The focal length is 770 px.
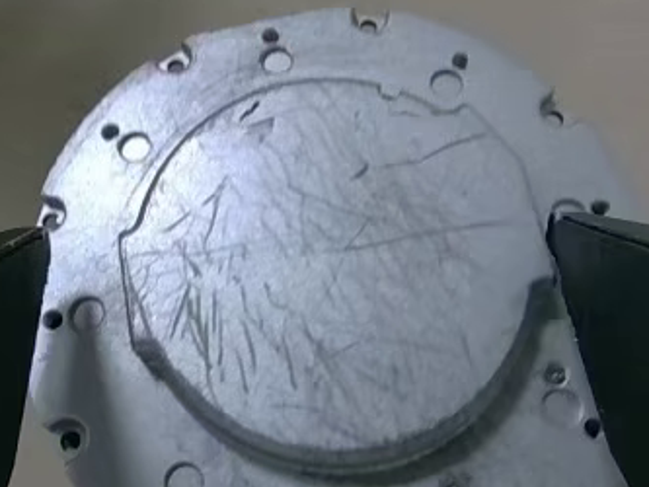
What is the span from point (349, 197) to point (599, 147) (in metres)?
0.03

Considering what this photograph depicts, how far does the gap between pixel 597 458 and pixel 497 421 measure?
1.1cm

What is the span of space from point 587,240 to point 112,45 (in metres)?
0.11

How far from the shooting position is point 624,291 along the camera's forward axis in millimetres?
90

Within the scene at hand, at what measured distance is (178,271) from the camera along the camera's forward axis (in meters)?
0.10

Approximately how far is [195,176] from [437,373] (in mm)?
40

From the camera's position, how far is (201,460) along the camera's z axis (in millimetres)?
94

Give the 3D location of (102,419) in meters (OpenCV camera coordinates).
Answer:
(-0.028, 0.022, 0.095)

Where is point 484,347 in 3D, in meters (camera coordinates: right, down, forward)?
(0.019, 0.012, 0.099)

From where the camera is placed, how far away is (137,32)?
168 mm

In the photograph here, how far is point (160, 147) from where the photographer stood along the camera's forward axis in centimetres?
10.5

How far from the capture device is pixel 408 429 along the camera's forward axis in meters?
0.10

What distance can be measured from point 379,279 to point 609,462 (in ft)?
0.11

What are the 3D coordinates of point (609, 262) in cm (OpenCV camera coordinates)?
(3.1, 0.2, 9.2)

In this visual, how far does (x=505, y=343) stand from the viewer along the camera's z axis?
0.10m

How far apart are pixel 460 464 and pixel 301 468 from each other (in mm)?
19

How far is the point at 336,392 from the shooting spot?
9.6 centimetres

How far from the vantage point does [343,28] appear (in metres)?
0.11
